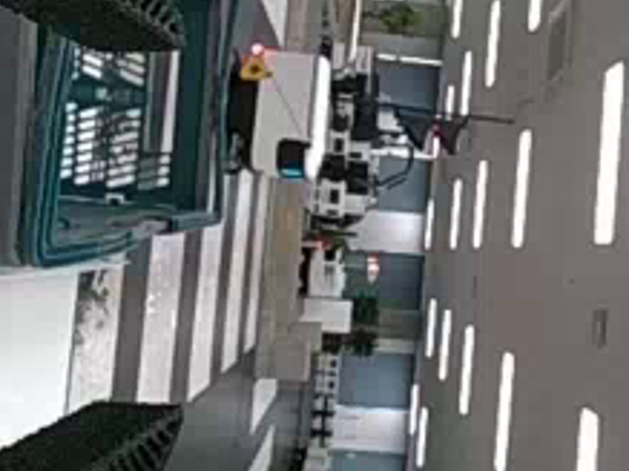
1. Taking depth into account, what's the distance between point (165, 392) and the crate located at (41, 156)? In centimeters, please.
354.9 cm
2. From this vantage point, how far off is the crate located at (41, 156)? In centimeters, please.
25.5 cm
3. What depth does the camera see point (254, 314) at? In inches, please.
250.0 in
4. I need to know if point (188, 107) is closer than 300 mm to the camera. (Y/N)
N
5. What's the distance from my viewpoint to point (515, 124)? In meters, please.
6.914 m
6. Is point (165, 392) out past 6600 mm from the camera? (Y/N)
N
